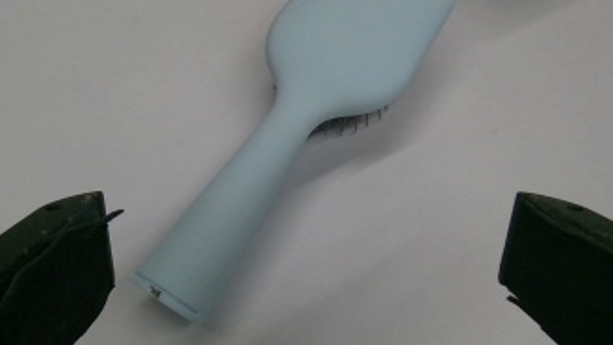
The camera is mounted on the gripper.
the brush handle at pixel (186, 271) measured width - 25 mm
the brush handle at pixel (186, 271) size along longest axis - 97 mm
